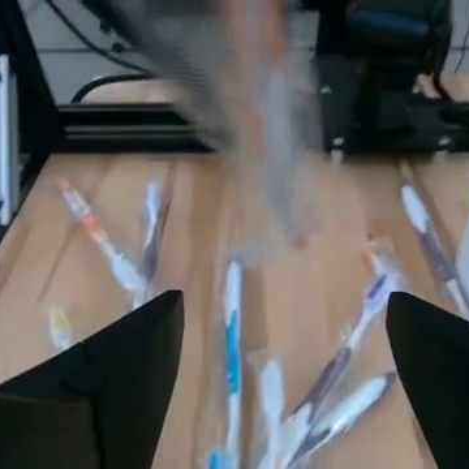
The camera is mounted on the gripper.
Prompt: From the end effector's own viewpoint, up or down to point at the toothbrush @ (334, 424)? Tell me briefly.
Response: Nudge it down.

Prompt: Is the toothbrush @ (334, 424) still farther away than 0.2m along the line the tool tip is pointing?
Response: No.

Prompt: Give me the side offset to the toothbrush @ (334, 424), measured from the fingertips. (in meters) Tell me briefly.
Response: My estimate is 0.042m to the right.

